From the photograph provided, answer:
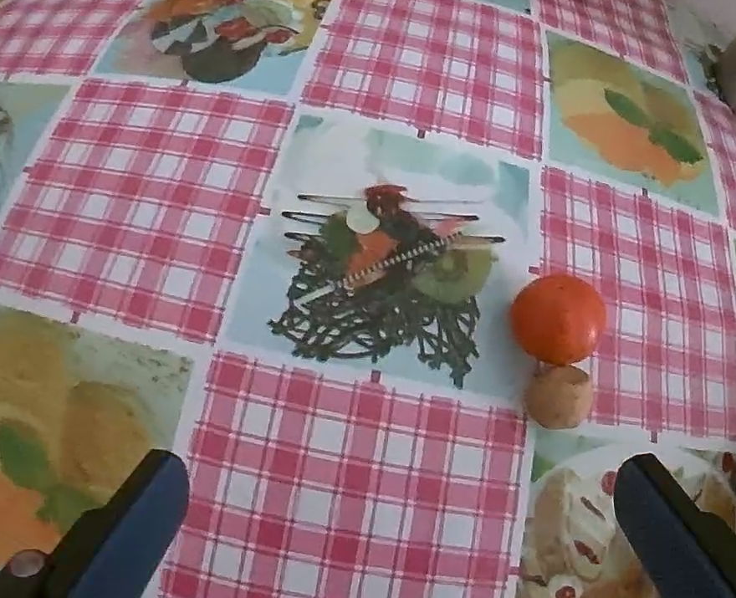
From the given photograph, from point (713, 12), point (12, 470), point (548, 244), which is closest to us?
point (12, 470)

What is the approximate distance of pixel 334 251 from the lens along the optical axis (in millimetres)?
209

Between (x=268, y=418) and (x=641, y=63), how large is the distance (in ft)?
1.057

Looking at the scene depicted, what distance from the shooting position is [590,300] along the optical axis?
180 mm

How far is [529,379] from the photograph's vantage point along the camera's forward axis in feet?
0.643

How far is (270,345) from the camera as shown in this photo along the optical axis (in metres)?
0.191

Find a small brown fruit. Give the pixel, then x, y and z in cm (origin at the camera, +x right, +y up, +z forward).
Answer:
[558, 397], at (6.8, -3.6, 17.4)

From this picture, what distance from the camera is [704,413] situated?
19.8 cm

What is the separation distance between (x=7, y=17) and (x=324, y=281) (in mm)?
300

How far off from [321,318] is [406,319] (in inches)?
1.31

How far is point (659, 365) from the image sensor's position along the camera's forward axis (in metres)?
0.205

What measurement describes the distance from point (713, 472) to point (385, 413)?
0.511ft

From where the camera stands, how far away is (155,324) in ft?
0.618

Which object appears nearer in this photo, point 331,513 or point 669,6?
point 331,513

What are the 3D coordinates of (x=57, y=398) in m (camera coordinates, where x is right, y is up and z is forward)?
(-0.122, -0.038, 0.171)

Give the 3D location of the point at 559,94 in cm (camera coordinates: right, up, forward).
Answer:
(10.7, 11.6, 25.9)

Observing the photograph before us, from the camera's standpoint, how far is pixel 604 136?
0.252 metres

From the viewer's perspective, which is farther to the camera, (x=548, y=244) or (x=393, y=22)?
(x=393, y=22)
